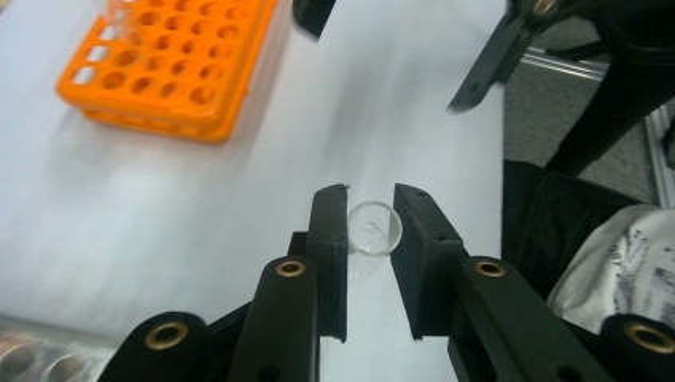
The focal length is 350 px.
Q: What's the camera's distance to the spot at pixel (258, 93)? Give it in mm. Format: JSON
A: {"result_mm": 319}
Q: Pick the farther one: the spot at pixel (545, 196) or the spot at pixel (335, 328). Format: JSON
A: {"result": "spot at pixel (545, 196)"}
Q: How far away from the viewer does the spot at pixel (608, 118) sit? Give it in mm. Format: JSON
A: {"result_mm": 456}
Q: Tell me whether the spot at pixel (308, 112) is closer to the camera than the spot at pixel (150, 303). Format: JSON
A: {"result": false}
